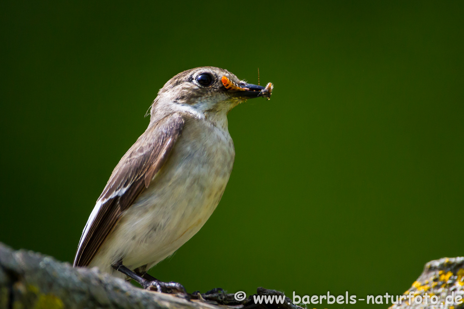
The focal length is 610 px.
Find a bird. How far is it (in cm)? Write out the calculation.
Pixel: (167, 177)
Endpoints: (110, 273), (229, 72)
Span in pixels = √((229 − 110)² + (273 − 72)²) = 234 px
Real span ≈ 9.2 cm
Distance from the camera = focal length × real span ÷ span in pixels = 610 × 9.2 ÷ 234 = 24.0 cm
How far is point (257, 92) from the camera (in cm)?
26.8
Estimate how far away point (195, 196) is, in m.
0.233
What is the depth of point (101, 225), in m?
0.240
